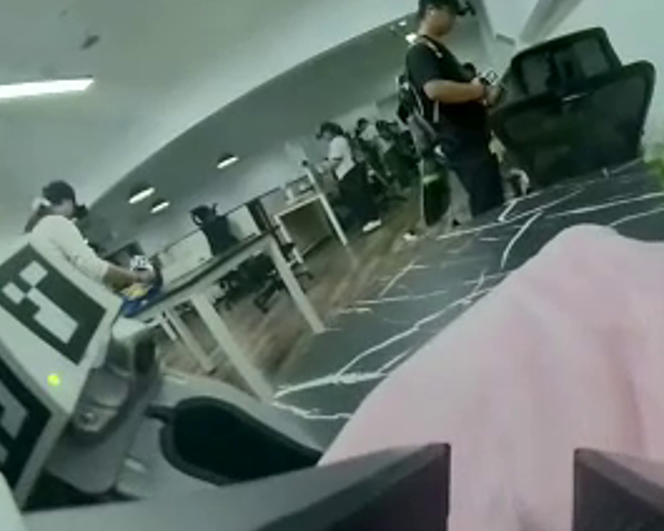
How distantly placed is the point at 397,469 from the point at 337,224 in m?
4.959

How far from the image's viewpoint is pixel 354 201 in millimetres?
4987

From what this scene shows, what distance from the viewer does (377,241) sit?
4.245m

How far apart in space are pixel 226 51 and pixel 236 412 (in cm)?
489.0

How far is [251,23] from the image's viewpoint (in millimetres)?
4071

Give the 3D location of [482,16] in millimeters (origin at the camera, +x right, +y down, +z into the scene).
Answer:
(1435, -2868, 3622)

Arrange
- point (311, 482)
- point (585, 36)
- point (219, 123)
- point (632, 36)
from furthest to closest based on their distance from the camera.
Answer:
1. point (219, 123)
2. point (632, 36)
3. point (585, 36)
4. point (311, 482)

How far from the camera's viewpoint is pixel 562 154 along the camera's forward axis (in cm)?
101.6

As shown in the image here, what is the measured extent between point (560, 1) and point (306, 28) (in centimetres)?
278.5

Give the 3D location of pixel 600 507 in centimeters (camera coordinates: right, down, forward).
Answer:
(6.0, 6.3, 6.8)

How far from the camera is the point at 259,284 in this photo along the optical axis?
4430 millimetres

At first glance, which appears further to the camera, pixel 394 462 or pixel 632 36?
pixel 632 36

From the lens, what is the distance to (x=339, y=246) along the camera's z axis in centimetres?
494.8

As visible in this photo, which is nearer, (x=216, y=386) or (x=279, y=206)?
(x=216, y=386)

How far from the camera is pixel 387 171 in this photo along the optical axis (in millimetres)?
4946

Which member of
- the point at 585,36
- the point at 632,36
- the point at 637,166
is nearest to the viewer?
the point at 637,166

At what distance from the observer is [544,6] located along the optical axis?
204.3 cm

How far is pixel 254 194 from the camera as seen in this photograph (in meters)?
5.268

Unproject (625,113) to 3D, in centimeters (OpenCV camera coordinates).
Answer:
(82.2, -47.9, 84.0)

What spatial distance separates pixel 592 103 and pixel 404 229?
3307 mm

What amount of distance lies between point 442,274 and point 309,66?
462.3 cm

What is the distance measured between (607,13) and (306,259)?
433.3 cm
